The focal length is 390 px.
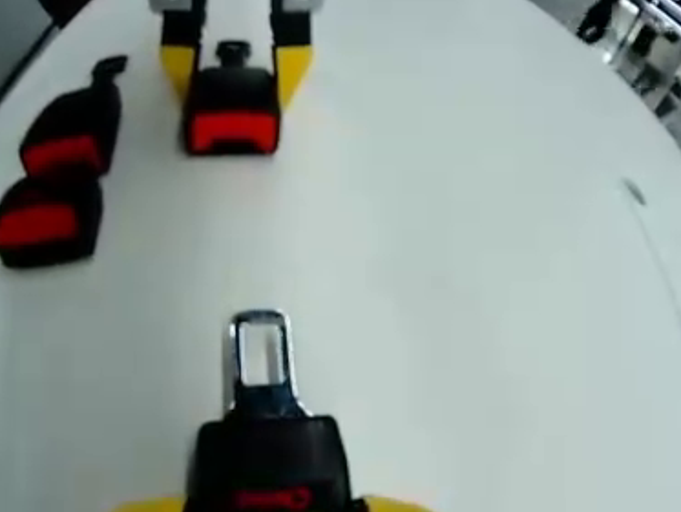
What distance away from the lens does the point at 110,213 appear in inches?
6.72

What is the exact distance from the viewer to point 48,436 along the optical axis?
4.18 inches

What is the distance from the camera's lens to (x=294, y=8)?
185 mm

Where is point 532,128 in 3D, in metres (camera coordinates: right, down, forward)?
(0.191, -0.130, 0.333)

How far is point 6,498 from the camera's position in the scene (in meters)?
0.085

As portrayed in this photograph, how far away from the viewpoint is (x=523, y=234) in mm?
233

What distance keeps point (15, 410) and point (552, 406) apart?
0.833 ft

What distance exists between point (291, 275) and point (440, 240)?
8.7 centimetres

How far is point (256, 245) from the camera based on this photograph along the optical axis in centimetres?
17.8

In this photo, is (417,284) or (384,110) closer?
(417,284)

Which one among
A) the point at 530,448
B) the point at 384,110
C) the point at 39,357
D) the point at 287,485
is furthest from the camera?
the point at 384,110

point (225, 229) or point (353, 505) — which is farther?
point (225, 229)

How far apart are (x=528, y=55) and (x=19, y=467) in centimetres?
73.1

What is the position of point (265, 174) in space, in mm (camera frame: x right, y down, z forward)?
(-39, -45, 206)

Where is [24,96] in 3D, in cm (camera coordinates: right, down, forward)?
(-24.3, -15.1, 22.1)

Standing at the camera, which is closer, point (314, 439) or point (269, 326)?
point (314, 439)

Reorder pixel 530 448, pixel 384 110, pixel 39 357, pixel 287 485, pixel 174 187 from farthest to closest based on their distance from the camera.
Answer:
pixel 384 110 → pixel 174 187 → pixel 530 448 → pixel 39 357 → pixel 287 485

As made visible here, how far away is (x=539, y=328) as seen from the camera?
195 millimetres

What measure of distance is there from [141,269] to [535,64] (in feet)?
1.981

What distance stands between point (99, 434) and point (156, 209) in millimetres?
112

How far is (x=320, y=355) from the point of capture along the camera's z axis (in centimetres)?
15.5

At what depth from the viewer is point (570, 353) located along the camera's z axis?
0.630 ft

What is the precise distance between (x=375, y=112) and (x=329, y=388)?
0.198m
